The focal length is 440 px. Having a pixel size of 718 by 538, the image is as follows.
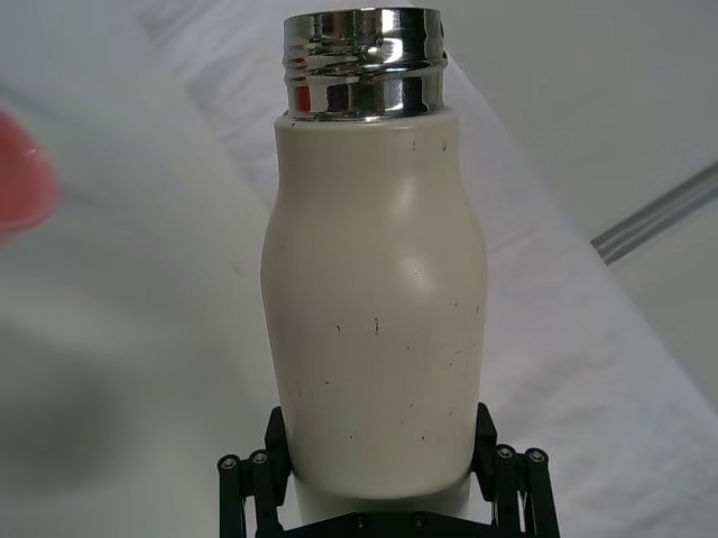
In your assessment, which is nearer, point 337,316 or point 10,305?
point 337,316

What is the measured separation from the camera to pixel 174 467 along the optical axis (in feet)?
0.75

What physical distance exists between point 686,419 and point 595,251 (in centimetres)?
24.0

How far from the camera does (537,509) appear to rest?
0.14 metres

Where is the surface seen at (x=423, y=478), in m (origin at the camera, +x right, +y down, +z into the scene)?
(0.019, 0.065, 0.142)

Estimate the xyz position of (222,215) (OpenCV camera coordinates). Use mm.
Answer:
(-150, -65, 473)

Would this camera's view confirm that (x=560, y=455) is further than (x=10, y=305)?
Yes

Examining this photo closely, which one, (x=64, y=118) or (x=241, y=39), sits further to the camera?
(x=241, y=39)

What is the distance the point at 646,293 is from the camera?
0.73m

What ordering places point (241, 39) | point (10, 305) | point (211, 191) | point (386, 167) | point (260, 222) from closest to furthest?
point (386, 167), point (10, 305), point (211, 191), point (260, 222), point (241, 39)

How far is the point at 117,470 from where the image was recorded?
203 millimetres

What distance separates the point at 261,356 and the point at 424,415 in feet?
0.84

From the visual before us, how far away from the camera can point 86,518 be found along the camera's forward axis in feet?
0.59

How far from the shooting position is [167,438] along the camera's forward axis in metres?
0.24

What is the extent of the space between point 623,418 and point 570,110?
0.48 m

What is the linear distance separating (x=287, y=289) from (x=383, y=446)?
0.06 m

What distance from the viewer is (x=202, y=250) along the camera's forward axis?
0.39 m

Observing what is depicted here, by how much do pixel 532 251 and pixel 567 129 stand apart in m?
0.30

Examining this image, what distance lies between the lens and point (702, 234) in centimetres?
69.8

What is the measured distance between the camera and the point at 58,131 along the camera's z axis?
324 millimetres

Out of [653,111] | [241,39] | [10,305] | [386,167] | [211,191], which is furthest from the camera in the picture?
[653,111]

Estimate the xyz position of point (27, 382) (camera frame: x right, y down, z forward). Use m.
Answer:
(-0.149, 0.047, 0.194)

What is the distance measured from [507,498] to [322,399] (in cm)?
6.8
